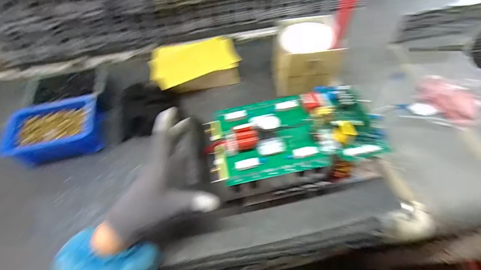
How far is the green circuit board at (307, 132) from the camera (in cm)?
32.9
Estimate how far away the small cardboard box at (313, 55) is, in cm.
48.0
